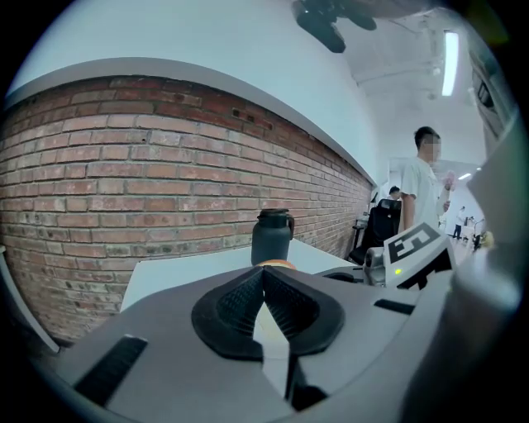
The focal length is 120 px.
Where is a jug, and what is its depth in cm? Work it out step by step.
Position in the image: (273, 234)
Endpoints: (252, 237), (293, 237)
Apparent size = 293 − 252 = 41 px
Physical size ≈ 14.1 cm
Distance = focal length × physical size / apparent size = 120 × 14.1 / 41 = 41.3 cm
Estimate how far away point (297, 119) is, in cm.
54.6
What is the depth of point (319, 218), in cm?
97.8
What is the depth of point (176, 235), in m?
0.412
